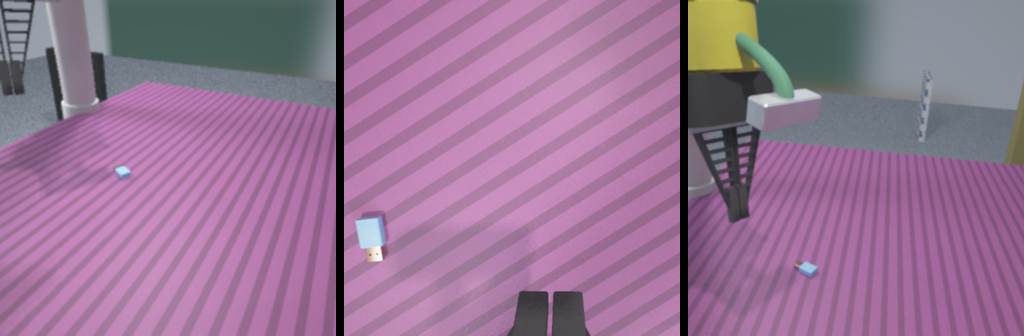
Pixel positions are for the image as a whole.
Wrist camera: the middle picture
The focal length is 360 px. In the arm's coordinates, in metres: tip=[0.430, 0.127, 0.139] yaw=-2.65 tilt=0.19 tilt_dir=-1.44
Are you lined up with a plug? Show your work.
Plug: at (371, 237)
Going straight down, the gripper lands at: (542, 202)
Gap right in the image: about -0.131 m
Gap up in the image: about -0.024 m
Image right, in the arm's axes = (cos(yaw), sin(yaw)) = (cos(-2.65), sin(-2.65)) = (-0.882, -0.472)
Image up, in the arm's axes = (-sin(yaw), cos(yaw)) = (0.472, -0.882)
Move = gap right * image right + gap up * image up = -0.131 * (-0.882, -0.472) + (-0.024) * (0.472, -0.882) = (0.104, 0.083) m
Goal = tip + move = (0.430, 0.127) + (0.104, 0.083) = (0.534, 0.210) m
Distance to move = sqrt(0.104^2 + 0.083^2) = 0.133 m
Lined up (within 0.02 m)? 0.133 >= 0.02, so no
